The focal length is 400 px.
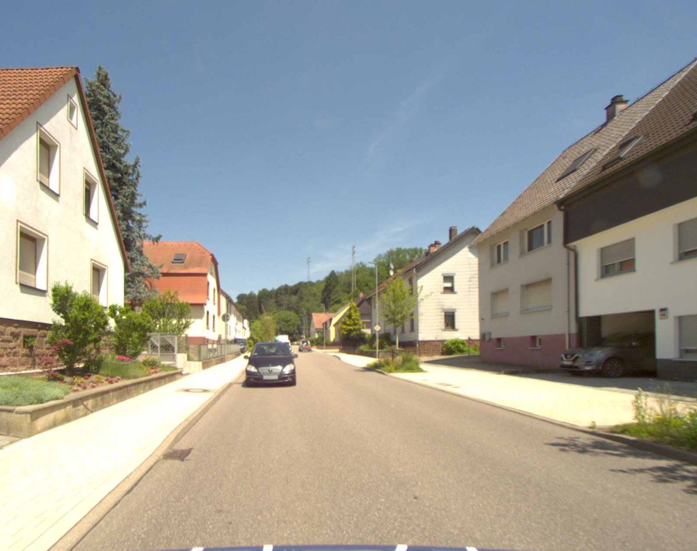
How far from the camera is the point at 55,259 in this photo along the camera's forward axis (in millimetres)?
9701

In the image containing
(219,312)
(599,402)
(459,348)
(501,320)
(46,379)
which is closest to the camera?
(46,379)

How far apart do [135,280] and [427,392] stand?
1933cm

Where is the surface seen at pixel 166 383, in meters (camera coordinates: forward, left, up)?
(11.65, 5.91, -3.42)

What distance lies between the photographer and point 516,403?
33.3 ft

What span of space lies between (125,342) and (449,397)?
10.0 m

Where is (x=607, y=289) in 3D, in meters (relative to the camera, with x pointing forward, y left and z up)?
(16.49, -8.95, -0.73)

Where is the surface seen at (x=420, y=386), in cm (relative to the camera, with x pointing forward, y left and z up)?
(1385, -236, -382)

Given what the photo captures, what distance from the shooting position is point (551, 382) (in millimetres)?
14753

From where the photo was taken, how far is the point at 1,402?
4.95 meters

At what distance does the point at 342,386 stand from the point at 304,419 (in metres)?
6.12

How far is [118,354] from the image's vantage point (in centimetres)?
1106

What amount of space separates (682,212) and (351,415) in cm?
1192

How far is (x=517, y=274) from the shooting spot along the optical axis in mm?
21783

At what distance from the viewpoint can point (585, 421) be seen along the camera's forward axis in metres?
8.22

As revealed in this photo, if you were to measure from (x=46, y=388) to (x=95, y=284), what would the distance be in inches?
279

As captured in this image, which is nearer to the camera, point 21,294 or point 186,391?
point 21,294

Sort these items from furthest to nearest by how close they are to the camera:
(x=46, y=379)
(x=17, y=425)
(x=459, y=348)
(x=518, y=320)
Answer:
(x=459, y=348) → (x=518, y=320) → (x=46, y=379) → (x=17, y=425)

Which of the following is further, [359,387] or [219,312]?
[219,312]

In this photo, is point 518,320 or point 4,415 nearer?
point 4,415

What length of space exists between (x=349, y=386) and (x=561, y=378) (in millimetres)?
7920

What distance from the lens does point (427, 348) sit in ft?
102

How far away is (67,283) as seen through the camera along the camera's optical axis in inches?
400
